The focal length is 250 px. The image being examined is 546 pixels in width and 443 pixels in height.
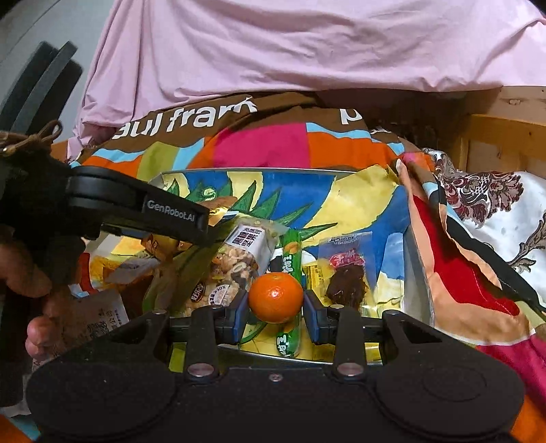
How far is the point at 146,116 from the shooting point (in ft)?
1.583

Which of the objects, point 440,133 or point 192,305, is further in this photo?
point 440,133

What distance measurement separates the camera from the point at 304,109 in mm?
432

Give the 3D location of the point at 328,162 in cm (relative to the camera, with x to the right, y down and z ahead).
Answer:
(7.4, -10.4, 35.2)

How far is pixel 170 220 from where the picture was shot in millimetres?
125

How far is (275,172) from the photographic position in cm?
33.4

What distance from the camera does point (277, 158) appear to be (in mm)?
366

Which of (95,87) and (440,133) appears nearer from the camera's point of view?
(440,133)

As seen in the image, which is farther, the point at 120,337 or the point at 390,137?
the point at 390,137

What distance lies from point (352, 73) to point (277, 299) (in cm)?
45.9

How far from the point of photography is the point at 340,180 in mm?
314

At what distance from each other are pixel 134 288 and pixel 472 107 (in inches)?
23.77

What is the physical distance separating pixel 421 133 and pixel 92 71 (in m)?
1.052

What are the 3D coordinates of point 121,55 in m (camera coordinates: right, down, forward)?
(-0.531, -0.616, 0.590)

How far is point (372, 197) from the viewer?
0.938ft

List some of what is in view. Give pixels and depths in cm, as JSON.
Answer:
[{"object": "nut bar packet", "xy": [235, 262], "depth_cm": 20.2}, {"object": "green candy tube", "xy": [290, 259], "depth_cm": 21.7}, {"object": "orange mandarin", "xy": [275, 297], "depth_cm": 12.6}, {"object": "tray", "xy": [415, 273], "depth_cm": 17.5}]

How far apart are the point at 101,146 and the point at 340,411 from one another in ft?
2.078

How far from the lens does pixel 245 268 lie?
0.653ft
